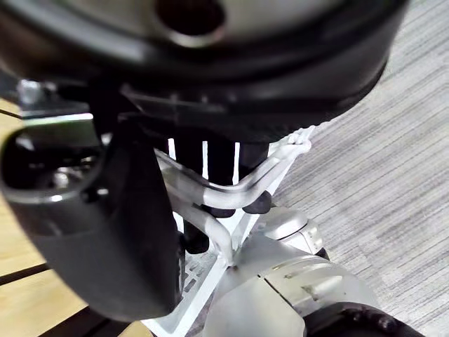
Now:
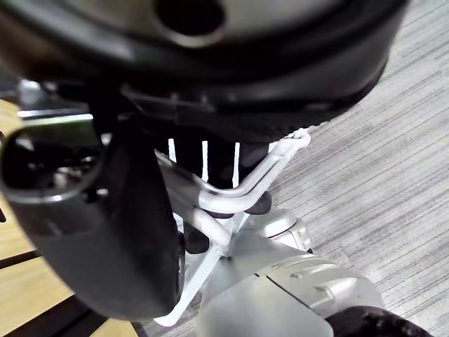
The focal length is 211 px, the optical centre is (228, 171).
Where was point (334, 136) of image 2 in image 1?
[341, 136]
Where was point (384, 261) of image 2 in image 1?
[403, 259]
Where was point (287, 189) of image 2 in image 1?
[297, 191]
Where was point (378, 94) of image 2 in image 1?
[383, 92]
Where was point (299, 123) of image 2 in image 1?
on the gripper
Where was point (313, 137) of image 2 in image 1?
[320, 137]
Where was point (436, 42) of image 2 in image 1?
[437, 37]
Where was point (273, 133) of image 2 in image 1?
on the gripper
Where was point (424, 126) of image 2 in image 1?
[434, 120]
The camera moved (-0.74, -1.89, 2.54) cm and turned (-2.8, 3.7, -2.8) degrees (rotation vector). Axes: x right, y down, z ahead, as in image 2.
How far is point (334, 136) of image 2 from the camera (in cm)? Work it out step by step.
In image 1: (341, 136)
Lens distortion: small
Corrected for the turn = (341, 136) rotated by (2.8, -3.7, 2.8) degrees = (327, 132)
Shift in x = 327 - 334 = -7 px, too small to triangulate
Depth ~ 63.9 cm
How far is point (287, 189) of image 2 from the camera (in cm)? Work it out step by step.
In image 1: (297, 191)
Lens distortion: small
Corrected for the turn = (297, 191) rotated by (2.8, -3.7, 2.8) degrees = (281, 183)
Shift in x = 281 - 287 = -6 px, too small to triangulate
Depth ~ 66.1 cm
